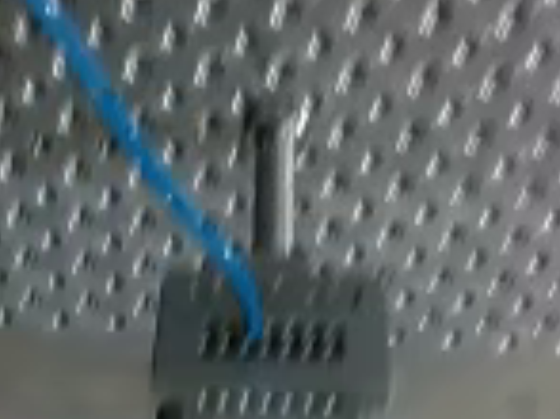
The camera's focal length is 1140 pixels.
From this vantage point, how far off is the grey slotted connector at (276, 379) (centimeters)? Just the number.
21.5
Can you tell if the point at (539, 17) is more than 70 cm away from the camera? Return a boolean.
false
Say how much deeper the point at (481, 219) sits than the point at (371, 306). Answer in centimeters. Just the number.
14.6
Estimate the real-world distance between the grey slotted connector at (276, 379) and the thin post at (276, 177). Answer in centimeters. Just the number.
12.2
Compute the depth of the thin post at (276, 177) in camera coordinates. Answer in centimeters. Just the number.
32.9
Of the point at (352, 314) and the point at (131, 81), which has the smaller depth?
point at (352, 314)
